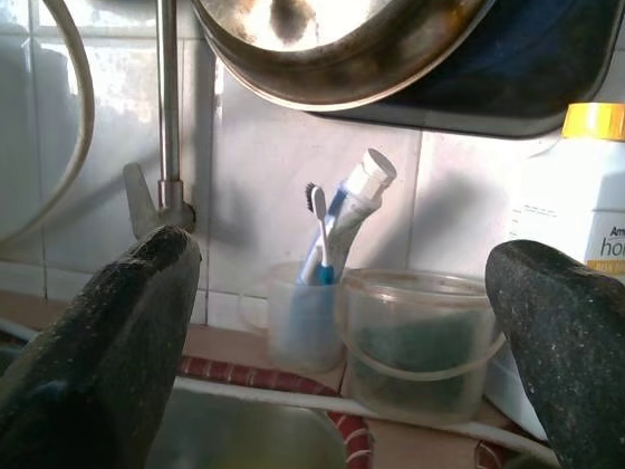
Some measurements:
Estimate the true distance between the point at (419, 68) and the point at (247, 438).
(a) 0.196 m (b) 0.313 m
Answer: b
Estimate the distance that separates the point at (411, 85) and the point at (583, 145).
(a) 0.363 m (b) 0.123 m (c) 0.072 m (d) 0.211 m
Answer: b
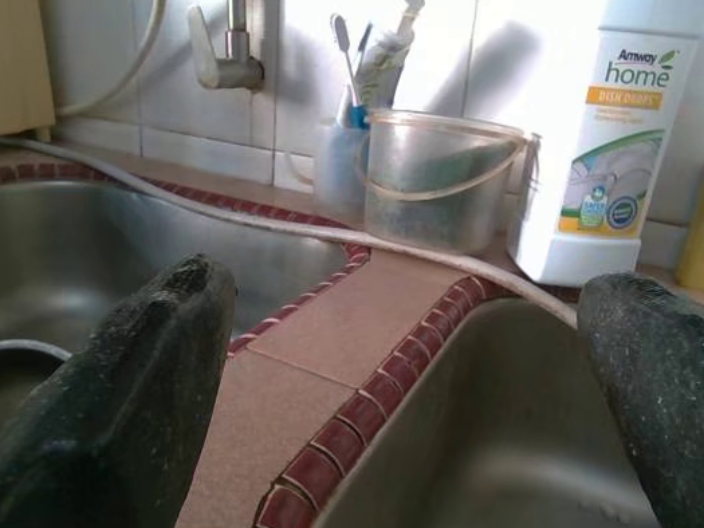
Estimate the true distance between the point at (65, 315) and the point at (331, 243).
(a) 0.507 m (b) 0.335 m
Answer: b
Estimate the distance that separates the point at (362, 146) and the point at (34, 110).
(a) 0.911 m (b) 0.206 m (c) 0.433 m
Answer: c
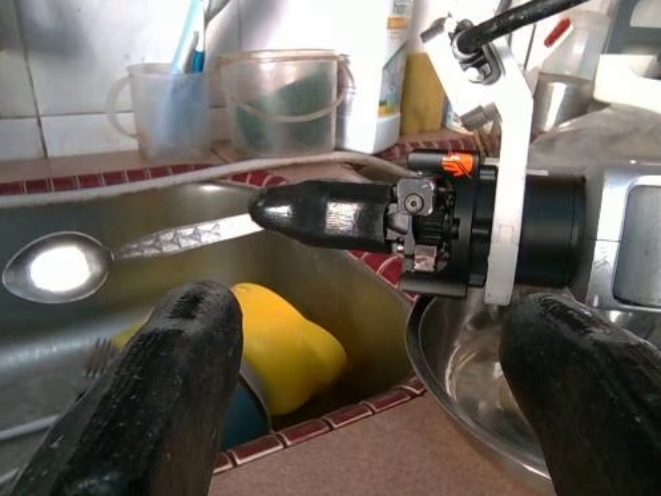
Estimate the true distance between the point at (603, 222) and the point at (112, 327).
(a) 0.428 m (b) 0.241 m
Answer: a
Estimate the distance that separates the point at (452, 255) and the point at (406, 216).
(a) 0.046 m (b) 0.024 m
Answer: b
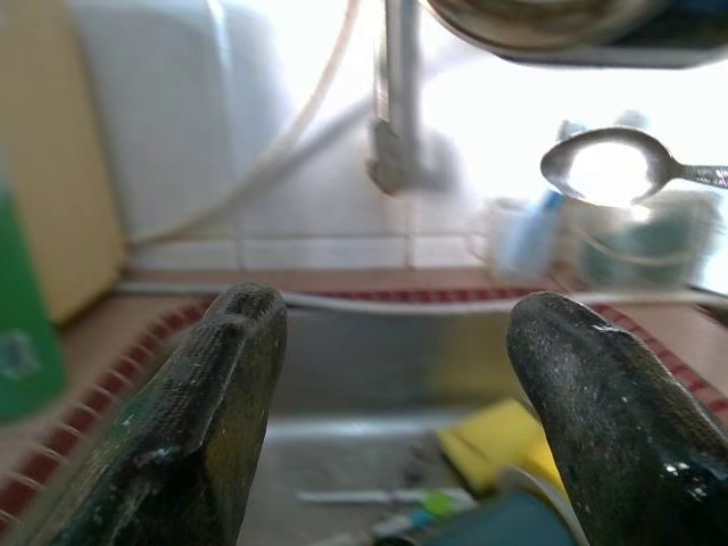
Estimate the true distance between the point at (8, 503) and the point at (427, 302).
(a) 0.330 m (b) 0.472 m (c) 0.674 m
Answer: a
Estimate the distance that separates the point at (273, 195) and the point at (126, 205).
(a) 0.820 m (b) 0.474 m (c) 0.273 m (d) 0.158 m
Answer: d
